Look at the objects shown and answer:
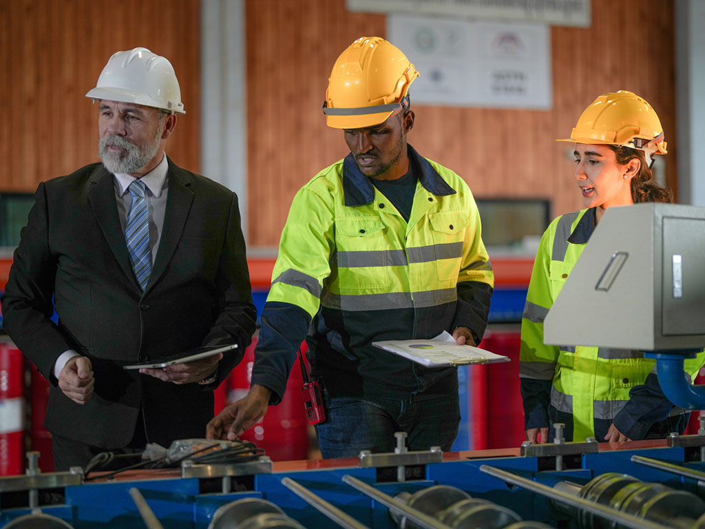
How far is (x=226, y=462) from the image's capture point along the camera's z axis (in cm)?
114

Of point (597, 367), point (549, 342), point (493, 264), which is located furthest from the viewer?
point (493, 264)

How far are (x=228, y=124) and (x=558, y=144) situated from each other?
364cm

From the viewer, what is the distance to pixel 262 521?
894 mm

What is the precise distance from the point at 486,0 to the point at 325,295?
682 centimetres

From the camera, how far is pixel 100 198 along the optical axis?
1.92 meters

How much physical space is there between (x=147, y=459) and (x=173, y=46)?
6.59m

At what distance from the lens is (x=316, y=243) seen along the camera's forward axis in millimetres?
1776

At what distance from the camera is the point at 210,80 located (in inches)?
279

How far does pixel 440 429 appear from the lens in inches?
73.9

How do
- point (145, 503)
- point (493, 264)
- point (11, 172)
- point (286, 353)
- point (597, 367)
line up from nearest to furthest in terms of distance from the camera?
1. point (145, 503)
2. point (286, 353)
3. point (597, 367)
4. point (493, 264)
5. point (11, 172)

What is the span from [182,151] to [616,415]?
5.96 metres

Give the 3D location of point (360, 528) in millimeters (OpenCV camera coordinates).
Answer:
(10, 321, 903)

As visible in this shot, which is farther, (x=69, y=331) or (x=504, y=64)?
(x=504, y=64)

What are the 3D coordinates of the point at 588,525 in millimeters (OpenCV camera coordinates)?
(345, 381, 1086)

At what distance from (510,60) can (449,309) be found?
664 centimetres

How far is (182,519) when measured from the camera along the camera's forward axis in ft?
3.55

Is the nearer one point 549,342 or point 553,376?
point 549,342

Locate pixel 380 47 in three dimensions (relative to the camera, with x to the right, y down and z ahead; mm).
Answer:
(72, -559, 1915)

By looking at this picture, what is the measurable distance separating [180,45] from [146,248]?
584 cm

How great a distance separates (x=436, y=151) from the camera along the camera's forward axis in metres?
7.96

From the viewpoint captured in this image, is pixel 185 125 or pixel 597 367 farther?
pixel 185 125

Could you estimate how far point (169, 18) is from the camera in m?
7.22
